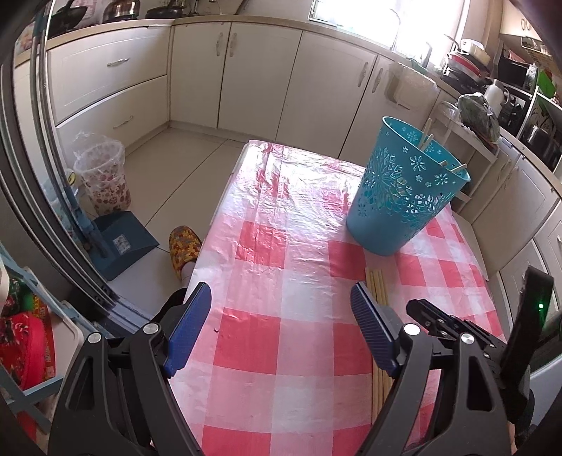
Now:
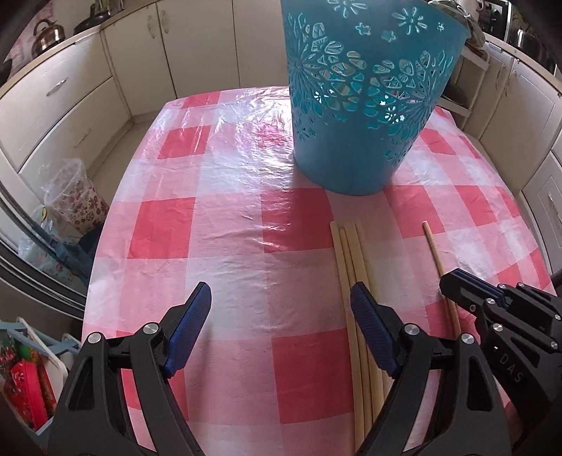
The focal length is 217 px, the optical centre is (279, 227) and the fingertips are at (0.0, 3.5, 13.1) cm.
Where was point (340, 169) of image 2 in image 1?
[377, 238]
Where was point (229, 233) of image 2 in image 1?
[309, 260]
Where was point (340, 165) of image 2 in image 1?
[377, 236]
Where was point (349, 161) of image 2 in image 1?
[383, 235]
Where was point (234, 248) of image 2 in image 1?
[313, 269]
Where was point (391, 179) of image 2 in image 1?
[400, 249]
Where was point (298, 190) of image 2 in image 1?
[347, 244]
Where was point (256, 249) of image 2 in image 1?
[325, 273]
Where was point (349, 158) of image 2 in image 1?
[384, 234]
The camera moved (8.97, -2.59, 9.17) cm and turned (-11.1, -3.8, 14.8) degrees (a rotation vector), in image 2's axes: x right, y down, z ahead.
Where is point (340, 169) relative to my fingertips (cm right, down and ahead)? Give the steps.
Match in image 1: (377, 238)
Lens distortion: too large to triangulate
Depth ≈ 15.1 cm
Right of the camera ≈ 4.5 cm
Down from the camera ≈ -4.3 cm
From the fingertips = (right, down, depth) - fingertips = (4.5, -4.3, 15.1) - (0.0, 3.5, 13.1) = (4.5, -7.8, 2.0) cm
Between the fingers? no
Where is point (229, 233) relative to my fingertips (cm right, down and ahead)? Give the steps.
Match in image 1: (309, 260)
Lens distortion: small
Corrected for the turn = (309, 260) rotated by (11.1, 3.8, -14.8) degrees = (326, 208)
Shift in x = 326 - 229 = 97 px
Pixels from centre = 326 - 279 = 47 px
Depth = (focal length · move right - pixels from centre · move ahead) / shift = (217 · 8.97 - 47 · 9.17) / 97 = (1946.49 - 430.99) / 97 = 1515.5 / 97 = 15.6 cm
Right of the camera = (x - centre x) · depth / focal length = (229 - 279) · 15.6 / 217 = -3.6 cm
Down from the camera = (y - centre y) · depth / focal length = (233 - 227) · 15.6 / 217 = 0.4 cm
From the fingertips = (right, down, depth) - fingertips = (-3.6, 0.4, 15.6) - (0.0, 3.5, 13.1) = (-3.6, -3.1, 2.5) cm
Between the fingers? no
